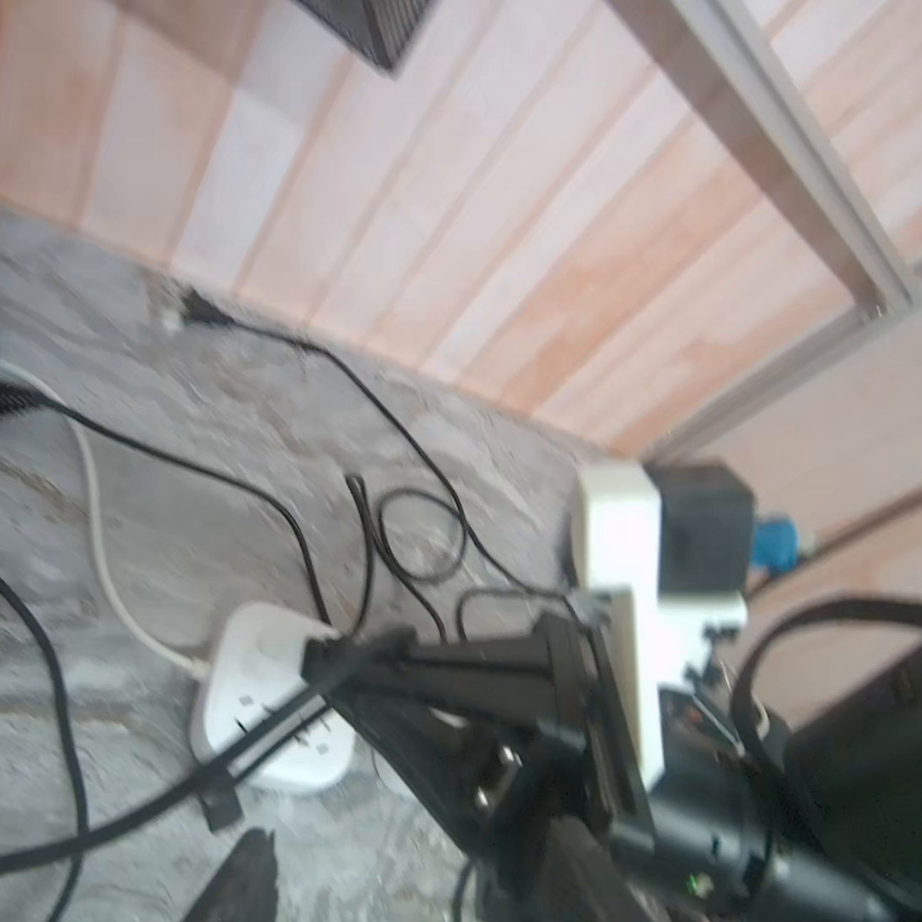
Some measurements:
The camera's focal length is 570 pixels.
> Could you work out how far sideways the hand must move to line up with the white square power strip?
9.4 centimetres to the left
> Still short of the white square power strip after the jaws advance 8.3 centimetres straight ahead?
yes
